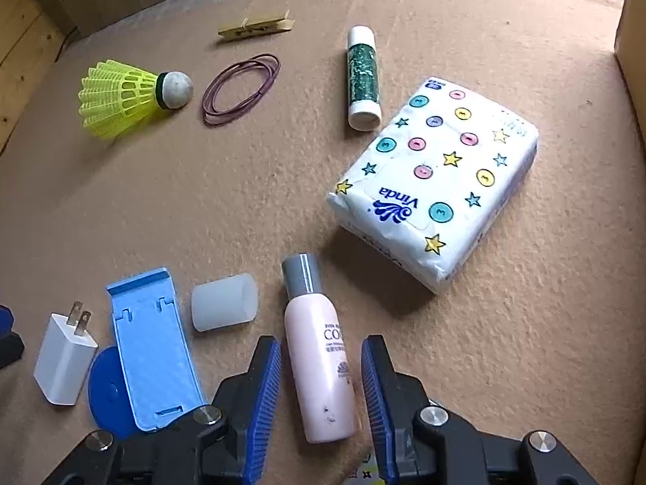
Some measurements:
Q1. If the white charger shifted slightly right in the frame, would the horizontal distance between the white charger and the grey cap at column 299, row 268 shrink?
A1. Yes.

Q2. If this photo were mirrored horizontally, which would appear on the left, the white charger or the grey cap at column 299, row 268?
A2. The grey cap.

